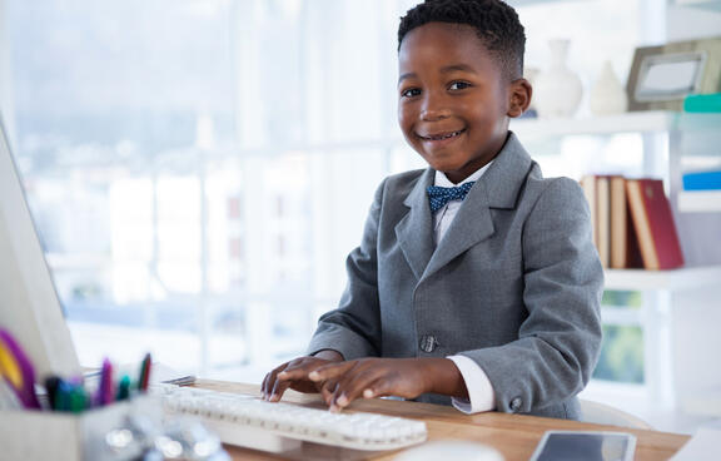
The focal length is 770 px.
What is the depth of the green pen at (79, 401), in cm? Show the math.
Opposite edges: (79, 386), (79, 412)
Physical size parallel to the image plane ≈ 1.9 cm
Size in pixels = 412 - 386 = 26 px
Distance from the camera = focal length · physical size / size in pixels = 770 · 1.9 / 26 = 56.3 cm
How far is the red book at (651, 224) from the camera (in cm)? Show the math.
Opposite edges: (642, 179), (665, 271)
Physical size parallel to the image plane ≈ 25.8 cm
Size in pixels = √((665 - 642)² + (271 - 179)²) = 95 px
Distance from the camera = focal length · physical size / size in pixels = 770 · 25.8 / 95 = 209.1 cm
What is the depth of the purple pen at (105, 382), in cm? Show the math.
Opposite edges: (108, 358), (104, 405)
Physical size parallel to the image plane ≈ 3.6 cm
Size in pixels = √((108 - 104)² + (405 - 358)²) = 47 px
Distance from the camera = focal length · physical size / size in pixels = 770 · 3.6 / 47 = 59.0 cm
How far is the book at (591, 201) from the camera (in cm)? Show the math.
Opposite edges: (592, 175), (595, 246)
Physical size parallel to the image plane ≈ 20.1 cm
Size in pixels = √((595 - 592)² + (246 - 175)²) = 71 px
Distance from the camera = focal length · physical size / size in pixels = 770 · 20.1 / 71 = 218.0 cm
